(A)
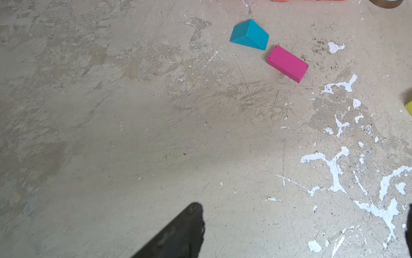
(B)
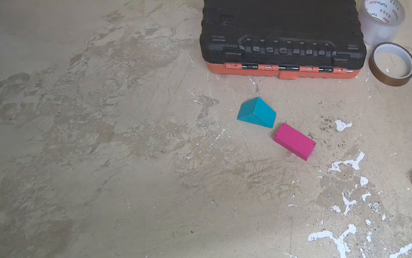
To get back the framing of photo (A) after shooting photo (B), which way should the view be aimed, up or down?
down

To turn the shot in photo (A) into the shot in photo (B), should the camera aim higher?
yes

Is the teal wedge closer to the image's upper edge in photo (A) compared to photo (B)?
yes

